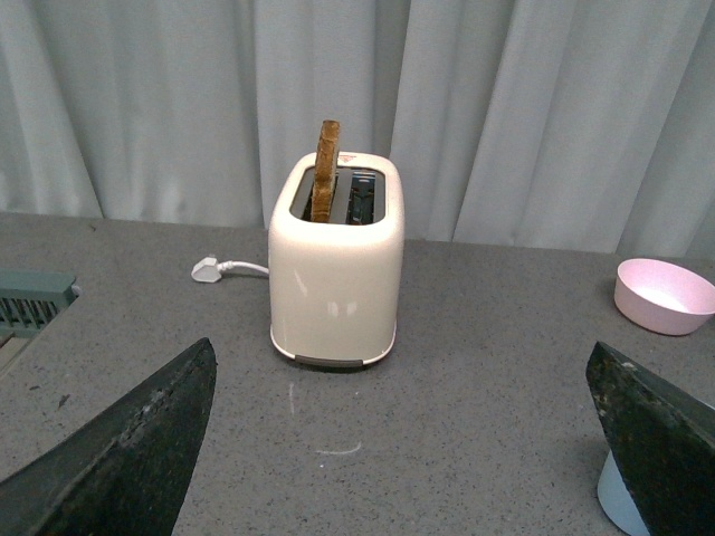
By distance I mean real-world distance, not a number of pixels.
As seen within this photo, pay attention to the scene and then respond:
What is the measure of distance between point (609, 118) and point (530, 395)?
15.58 inches

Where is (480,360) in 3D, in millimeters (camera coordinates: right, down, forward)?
(137, 95, 493)

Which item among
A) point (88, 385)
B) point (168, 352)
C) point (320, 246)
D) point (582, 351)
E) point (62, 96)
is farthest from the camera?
point (62, 96)

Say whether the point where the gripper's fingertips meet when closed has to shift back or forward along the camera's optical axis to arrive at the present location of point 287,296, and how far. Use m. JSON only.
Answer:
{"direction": "forward", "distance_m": 0.312}

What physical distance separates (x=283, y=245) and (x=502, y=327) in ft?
0.982

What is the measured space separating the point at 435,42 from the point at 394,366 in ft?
1.290

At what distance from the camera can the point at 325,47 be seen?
0.557 metres

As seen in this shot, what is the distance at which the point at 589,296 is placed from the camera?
1.999 feet

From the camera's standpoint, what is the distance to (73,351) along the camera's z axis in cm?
47.1

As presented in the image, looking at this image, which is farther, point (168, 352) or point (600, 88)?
point (600, 88)

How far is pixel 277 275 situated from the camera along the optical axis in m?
0.410

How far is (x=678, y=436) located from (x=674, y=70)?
0.660m

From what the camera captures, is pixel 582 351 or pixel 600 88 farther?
pixel 600 88

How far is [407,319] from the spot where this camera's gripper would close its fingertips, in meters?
0.446

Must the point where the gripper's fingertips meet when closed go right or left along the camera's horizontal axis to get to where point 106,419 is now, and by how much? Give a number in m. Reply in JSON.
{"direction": "left", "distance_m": 0.051}

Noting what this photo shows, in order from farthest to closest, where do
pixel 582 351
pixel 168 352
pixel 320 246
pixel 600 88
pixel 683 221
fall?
1. pixel 683 221
2. pixel 600 88
3. pixel 582 351
4. pixel 168 352
5. pixel 320 246

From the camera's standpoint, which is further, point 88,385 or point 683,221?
point 683,221

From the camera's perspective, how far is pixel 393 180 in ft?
1.591

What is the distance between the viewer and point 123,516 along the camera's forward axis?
0.067 m

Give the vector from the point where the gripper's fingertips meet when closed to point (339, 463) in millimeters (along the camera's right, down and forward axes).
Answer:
(-26, 143, 277)

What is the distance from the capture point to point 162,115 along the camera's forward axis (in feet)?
2.073

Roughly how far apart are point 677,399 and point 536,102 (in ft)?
1.927

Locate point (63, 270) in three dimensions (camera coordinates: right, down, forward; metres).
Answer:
(-0.398, -0.005, 0.598)

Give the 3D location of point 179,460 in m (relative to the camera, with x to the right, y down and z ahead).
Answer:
(-0.033, 0.035, 0.083)

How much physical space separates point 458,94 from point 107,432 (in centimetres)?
61.4

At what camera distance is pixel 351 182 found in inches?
19.35

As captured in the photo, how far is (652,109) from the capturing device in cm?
58.4
